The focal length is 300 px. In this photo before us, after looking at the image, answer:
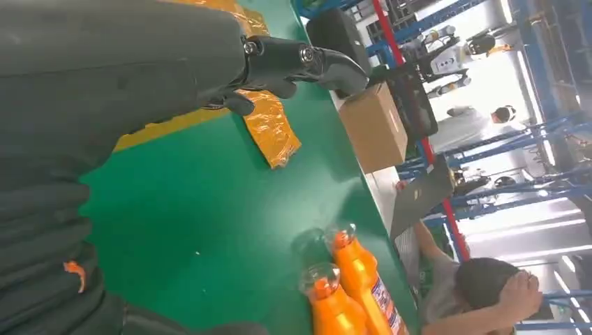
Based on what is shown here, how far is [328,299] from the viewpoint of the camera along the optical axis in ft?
1.41

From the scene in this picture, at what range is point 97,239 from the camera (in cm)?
23.2

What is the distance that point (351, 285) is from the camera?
53.0cm
